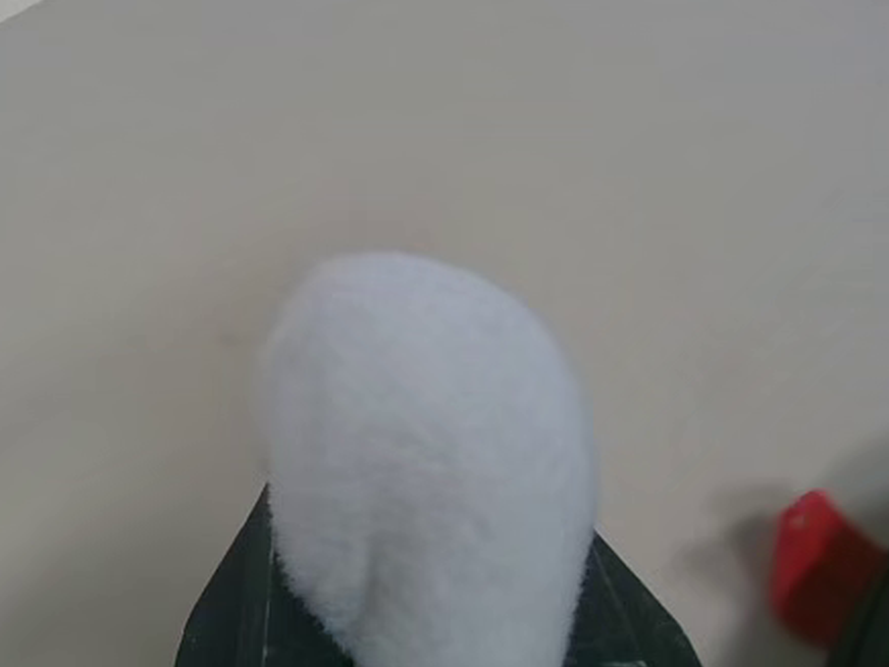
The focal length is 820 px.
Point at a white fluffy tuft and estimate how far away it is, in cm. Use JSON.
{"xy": [425, 411], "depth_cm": 6.2}
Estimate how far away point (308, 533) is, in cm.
6.7
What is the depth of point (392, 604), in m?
0.06
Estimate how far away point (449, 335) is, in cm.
6.5
